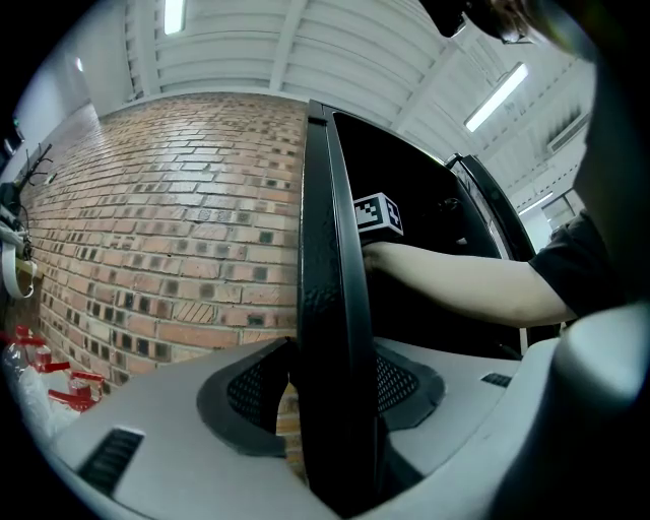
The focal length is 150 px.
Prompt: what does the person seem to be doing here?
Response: they seem to be reaching an arm out by a black panel while a gripper is held up close to it.

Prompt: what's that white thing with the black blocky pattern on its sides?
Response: it looks like a cube with printed square tracking markers on it.

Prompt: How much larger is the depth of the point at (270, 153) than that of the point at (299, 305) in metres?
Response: about 0.526 m

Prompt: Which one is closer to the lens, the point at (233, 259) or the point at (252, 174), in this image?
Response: the point at (233, 259)

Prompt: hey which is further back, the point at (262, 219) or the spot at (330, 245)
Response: the point at (262, 219)

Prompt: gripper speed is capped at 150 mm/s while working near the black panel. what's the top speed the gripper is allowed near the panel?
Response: it's capped at 150 mm/s.

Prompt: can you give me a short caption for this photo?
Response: a fisheye gripper view of a glossy black panel in front of brickwork under a white ceiling.

